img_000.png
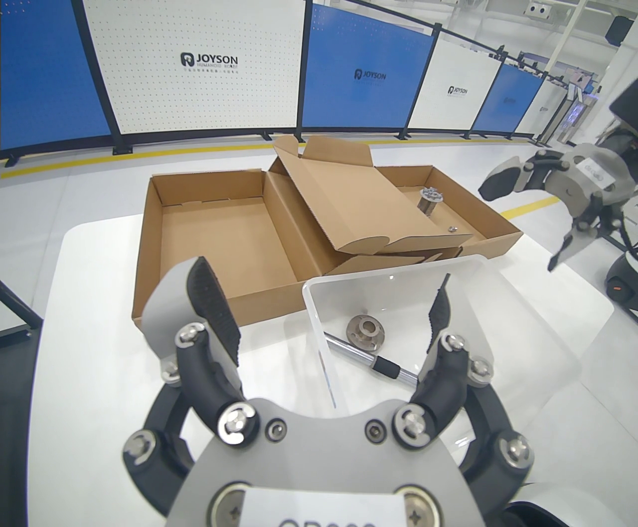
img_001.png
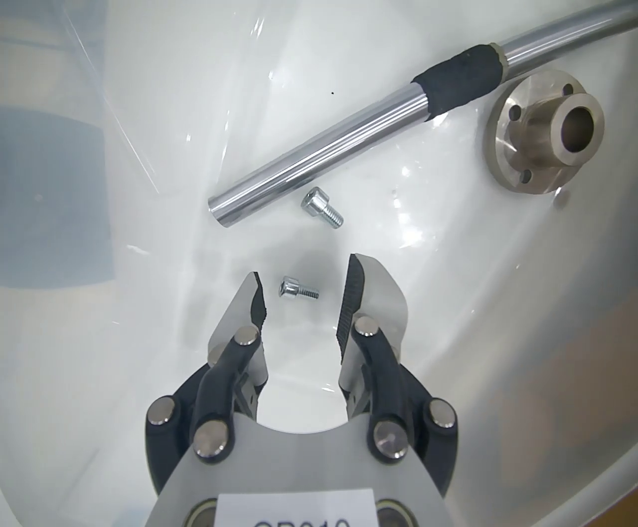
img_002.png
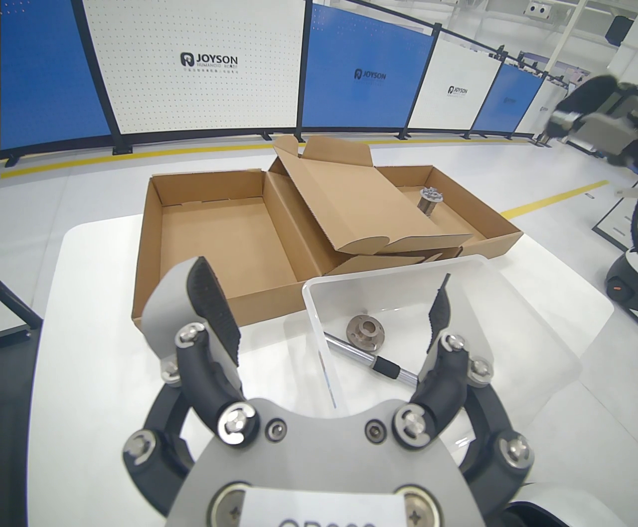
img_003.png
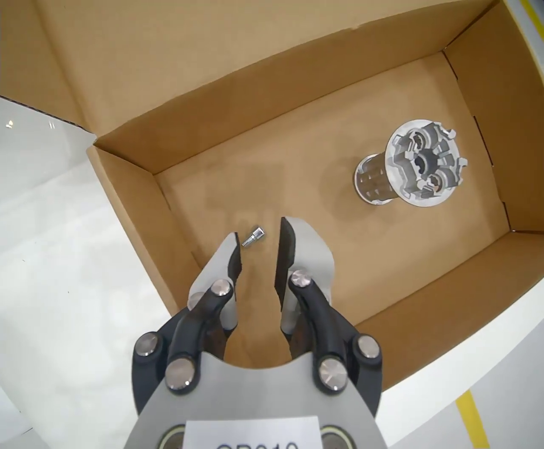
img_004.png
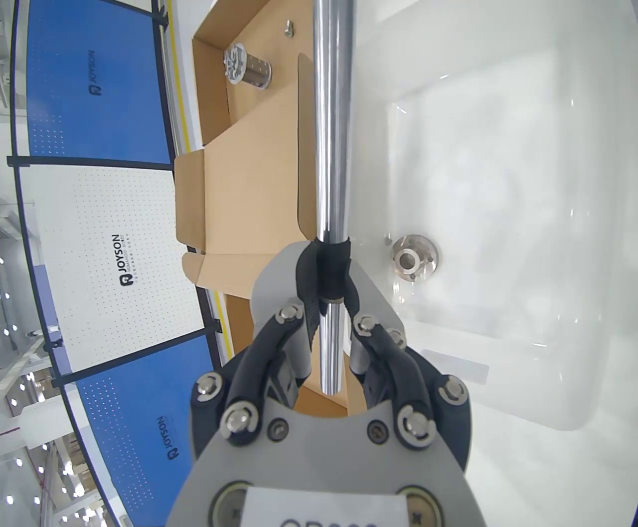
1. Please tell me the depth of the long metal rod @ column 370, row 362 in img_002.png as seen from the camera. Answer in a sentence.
The depth of the long metal rod @ column 370, row 362 in img_002.png is 32.4 cm.
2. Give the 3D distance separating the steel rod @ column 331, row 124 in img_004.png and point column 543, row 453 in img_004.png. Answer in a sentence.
As the crow flies, the steel rod @ column 331, row 124 in img_004.png to point column 543, row 453 in img_004.png is 38.2 cm.
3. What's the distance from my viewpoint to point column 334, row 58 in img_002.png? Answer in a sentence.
The distance from the camera to point column 334, row 58 in img_002.png is 176.9 cm.
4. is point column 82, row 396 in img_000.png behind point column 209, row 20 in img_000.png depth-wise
no
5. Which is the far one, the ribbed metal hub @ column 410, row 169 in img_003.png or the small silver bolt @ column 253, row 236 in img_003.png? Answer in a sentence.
As for the ribbed metal hub @ column 410, row 169 in img_003.png and the small silver bolt @ column 253, row 236 in img_003.png, the farther away is the small silver bolt.
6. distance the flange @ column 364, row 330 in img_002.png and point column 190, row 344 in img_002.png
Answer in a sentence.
Point column 190, row 344 in img_002.png lies at a distance from the flange @ column 364, row 330 in img_002.png of about 29.4 cm.
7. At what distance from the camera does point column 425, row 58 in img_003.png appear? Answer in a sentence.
The photo places point column 425, row 58 in img_003.png at a depth of 17.5 cm.
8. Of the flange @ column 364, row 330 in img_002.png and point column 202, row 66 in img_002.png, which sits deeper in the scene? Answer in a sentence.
Between point column 202, row 66 in img_002.png and the flange @ column 364, row 330 in img_002.png, the one that lies farther from the camera is point column 202, row 66 in img_002.png.
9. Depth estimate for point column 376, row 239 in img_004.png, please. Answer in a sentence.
Point column 376, row 239 in img_004.png appears at a camera distance of 29.1 cm.
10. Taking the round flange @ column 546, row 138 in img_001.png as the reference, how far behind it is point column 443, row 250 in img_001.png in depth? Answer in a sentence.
Point column 443, row 250 in img_001.png sits deeper in the scene than the round flange @ column 546, row 138 in img_001.png, by 5.2 cm.
